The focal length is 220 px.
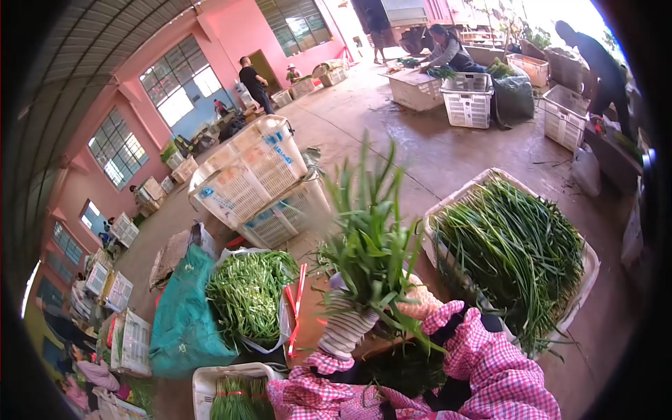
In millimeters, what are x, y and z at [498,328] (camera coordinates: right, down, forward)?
(425, 310, 345)

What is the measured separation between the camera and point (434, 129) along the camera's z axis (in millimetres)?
1819

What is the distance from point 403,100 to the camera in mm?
2409

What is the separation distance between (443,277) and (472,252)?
0.139 m

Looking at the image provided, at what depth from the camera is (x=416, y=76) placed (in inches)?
77.02

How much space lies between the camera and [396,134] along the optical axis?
197.8 centimetres

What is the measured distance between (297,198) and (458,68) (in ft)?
7.823

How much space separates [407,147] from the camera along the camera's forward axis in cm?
178.4

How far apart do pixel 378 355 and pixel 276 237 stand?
105.3cm

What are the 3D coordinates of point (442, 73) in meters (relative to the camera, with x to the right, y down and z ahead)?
(1.190, -1.381, 1.717)

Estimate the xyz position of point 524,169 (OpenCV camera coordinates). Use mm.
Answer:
(1376, -254, 1031)

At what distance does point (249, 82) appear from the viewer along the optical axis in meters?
3.408

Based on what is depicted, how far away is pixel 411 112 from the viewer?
222.0cm

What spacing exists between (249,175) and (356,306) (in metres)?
0.970

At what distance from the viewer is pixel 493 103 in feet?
4.238

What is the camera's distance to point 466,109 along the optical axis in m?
1.451

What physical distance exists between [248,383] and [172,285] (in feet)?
2.371

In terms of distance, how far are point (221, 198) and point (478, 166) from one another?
170.0cm
